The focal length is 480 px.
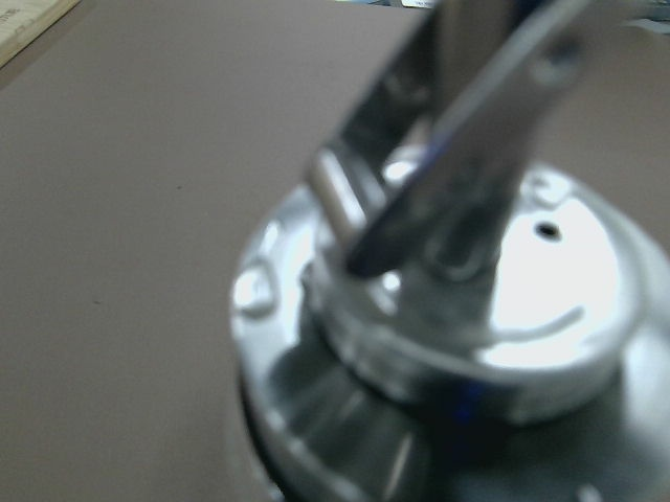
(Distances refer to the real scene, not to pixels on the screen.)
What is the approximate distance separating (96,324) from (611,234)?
0.778 feet

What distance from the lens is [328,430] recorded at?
0.155 metres

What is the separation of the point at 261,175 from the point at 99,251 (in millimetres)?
111

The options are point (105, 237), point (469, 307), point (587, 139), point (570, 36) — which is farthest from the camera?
point (587, 139)

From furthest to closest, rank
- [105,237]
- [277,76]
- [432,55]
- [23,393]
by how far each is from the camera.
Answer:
[277,76], [105,237], [23,393], [432,55]

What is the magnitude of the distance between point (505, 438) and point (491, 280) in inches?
1.99

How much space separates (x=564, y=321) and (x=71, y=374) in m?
0.209

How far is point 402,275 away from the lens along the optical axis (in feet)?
0.526

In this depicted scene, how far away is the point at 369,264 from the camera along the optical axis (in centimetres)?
14.2

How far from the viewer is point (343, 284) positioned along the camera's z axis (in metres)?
0.161

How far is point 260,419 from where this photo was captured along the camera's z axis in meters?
0.164

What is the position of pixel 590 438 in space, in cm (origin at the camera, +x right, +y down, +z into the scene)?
(8.4, 6.2, 15.9)

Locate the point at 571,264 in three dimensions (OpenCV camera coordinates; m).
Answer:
(0.081, 0.005, 0.168)

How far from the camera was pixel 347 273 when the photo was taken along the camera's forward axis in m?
0.150

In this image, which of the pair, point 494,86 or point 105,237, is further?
point 105,237

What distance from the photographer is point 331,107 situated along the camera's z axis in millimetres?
391

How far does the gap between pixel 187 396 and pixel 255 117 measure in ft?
0.757

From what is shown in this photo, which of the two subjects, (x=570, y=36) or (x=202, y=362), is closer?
(x=570, y=36)

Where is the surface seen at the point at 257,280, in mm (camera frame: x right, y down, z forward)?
(-32, 13, 194)

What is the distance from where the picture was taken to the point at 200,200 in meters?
0.308

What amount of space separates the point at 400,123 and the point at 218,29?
402 mm

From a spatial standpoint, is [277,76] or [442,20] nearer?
[442,20]

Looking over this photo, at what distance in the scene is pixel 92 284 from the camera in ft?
0.844
